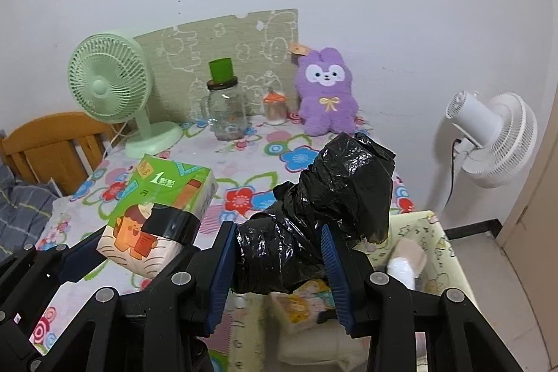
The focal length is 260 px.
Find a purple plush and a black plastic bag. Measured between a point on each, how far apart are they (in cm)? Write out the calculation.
Purple plush: at (329, 107), depth: about 55.8 cm
Black plastic bag: at (345, 187), depth: about 10.7 cm
Difference across the image: about 15.7 cm
Depth difference = 55.8 - 10.7 = 45.1 cm
Total distance = sqrt(difference across the image^2 + depth difference^2) = sqrt(15.7^2 + 45.1^2) = 47.8 cm
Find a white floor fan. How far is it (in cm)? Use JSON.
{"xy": [500, 130], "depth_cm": 49.7}
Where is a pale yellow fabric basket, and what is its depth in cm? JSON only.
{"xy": [442, 273], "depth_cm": 19.4}
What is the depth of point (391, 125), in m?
0.733
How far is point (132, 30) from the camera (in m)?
0.576
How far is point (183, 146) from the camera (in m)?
0.609
